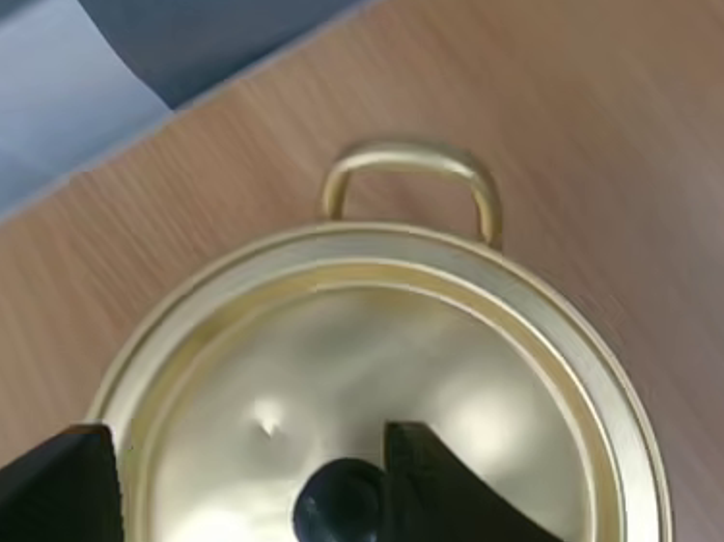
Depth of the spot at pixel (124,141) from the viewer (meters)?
0.358 meters from the camera.
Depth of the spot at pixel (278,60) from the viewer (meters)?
0.326 meters from the camera.
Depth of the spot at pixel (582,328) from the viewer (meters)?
0.220 meters from the camera.
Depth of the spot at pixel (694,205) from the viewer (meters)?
0.296 meters from the camera.
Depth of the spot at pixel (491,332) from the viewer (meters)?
0.229 meters from the camera.
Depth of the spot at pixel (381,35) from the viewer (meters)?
0.325 meters from the camera.
